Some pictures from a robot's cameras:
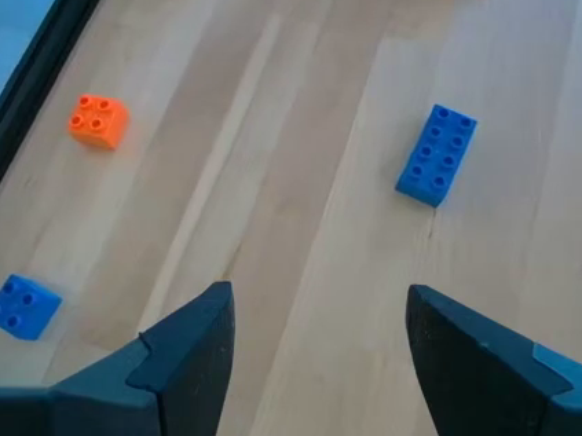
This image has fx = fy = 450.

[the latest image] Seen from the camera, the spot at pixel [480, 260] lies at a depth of 30 cm.
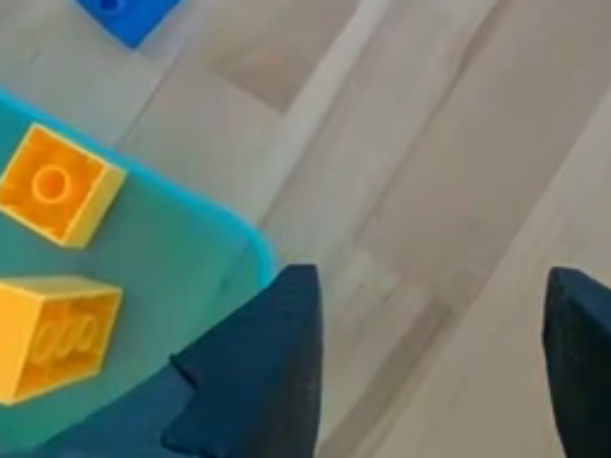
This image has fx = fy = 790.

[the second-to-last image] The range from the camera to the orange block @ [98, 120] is 33 cm.
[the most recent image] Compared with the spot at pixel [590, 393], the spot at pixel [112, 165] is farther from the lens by 19 cm.
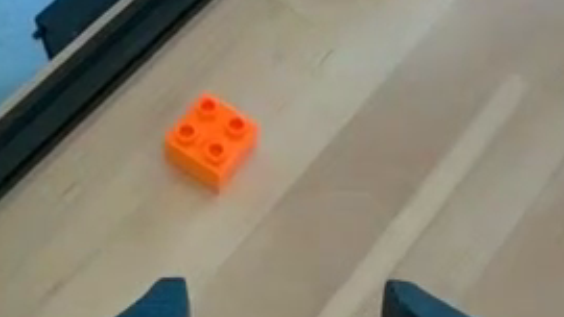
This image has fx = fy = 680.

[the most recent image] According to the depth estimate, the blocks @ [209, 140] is 31 cm from the camera.
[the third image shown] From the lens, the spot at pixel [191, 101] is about 34 cm away.
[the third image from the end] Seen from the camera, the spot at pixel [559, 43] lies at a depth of 35 cm.
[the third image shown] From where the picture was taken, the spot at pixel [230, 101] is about 34 cm away.
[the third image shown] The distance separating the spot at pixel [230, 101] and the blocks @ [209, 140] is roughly 4 cm.
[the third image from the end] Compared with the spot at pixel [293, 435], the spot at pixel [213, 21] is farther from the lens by 10 cm.
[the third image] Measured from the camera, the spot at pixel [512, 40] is 38 cm away.
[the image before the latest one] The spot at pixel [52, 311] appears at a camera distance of 24 cm.
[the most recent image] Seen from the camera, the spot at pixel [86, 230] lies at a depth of 31 cm.
